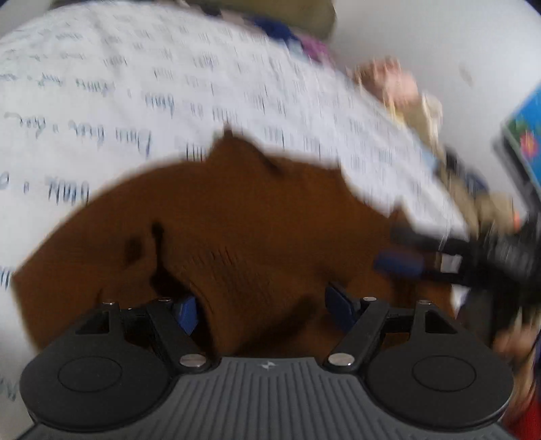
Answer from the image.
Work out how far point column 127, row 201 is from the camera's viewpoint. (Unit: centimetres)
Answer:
14.4 cm
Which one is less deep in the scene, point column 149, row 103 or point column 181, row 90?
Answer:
Point column 149, row 103
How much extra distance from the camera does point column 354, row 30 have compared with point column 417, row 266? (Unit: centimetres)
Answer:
142.1 cm
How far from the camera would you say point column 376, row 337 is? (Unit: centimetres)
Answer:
7.2 cm
